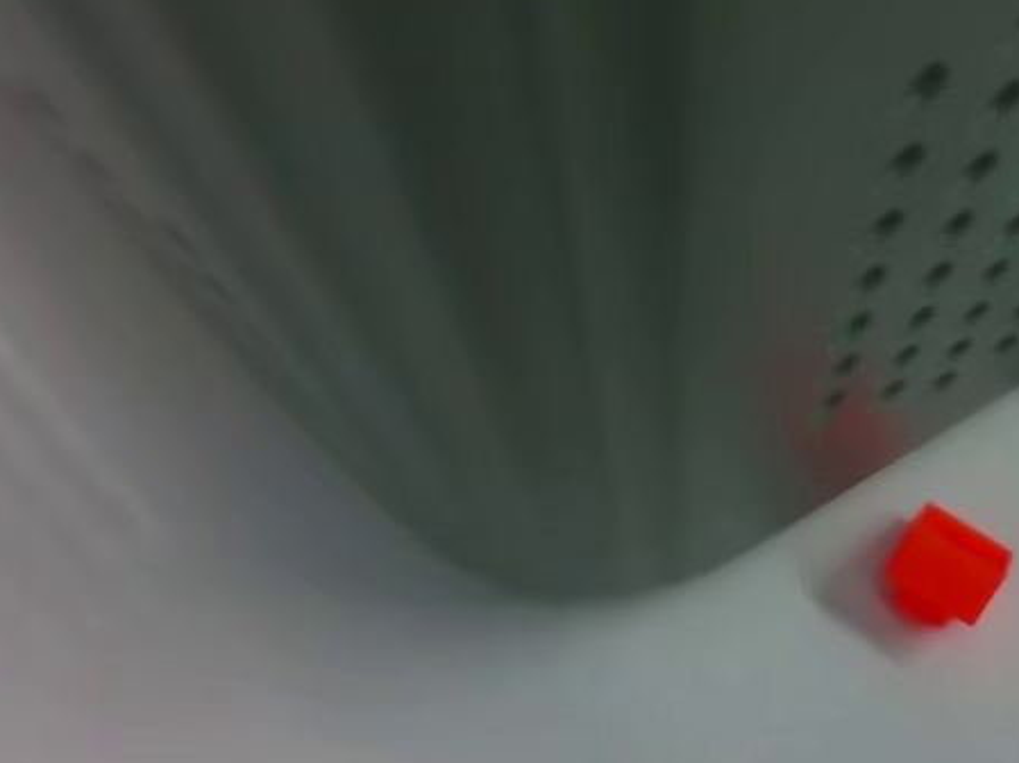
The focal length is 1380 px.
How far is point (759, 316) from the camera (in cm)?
12.3
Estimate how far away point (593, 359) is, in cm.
11.7
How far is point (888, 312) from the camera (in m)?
0.145
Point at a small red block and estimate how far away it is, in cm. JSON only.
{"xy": [942, 571], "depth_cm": 20.4}
